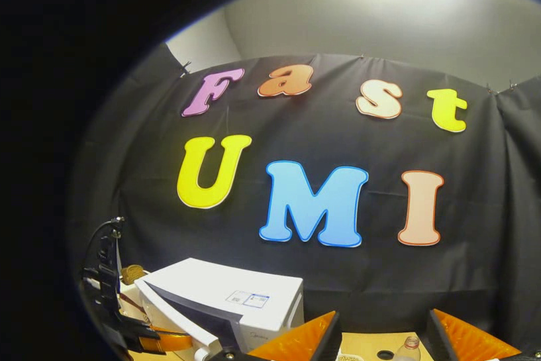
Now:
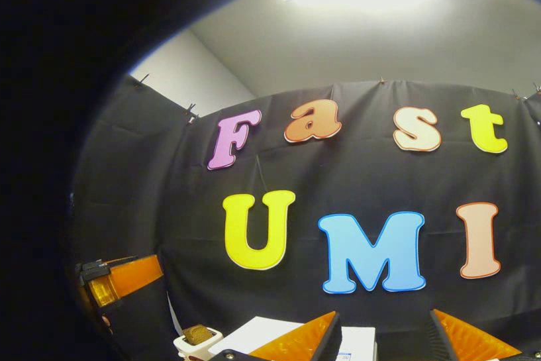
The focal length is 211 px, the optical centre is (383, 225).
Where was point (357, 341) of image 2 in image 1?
[280, 287]
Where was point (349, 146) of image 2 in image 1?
[314, 104]
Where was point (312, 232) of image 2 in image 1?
[260, 175]
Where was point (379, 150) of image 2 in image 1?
[340, 111]
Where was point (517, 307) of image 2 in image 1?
[454, 283]
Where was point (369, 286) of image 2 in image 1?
[304, 236]
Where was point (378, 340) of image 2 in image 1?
[304, 293]
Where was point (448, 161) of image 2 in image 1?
[403, 131]
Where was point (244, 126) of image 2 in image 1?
[226, 81]
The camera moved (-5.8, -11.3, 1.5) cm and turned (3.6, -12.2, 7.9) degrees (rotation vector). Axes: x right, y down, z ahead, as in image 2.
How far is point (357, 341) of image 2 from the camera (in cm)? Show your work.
Same point in image 1: (280, 287)
Lens distortion: too large to triangulate
Depth by eye ~ 46.7 cm
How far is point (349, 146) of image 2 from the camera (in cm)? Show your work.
Same point in image 1: (314, 104)
Lens distortion: too large to triangulate
Depth by eye ~ 66.7 cm
